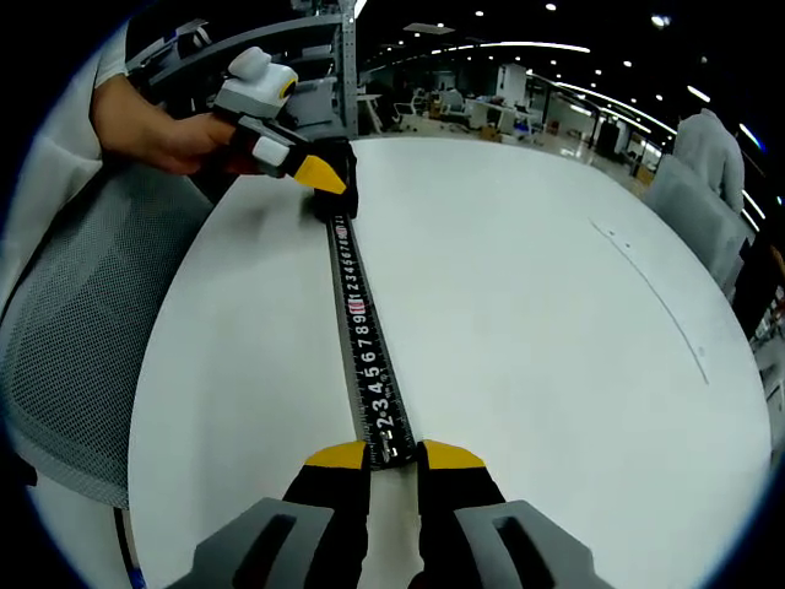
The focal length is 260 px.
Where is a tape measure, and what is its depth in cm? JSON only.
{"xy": [377, 404], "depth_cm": 13.1}
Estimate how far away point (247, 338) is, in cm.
16.0
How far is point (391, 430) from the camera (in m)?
0.118
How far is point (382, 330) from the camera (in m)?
0.168
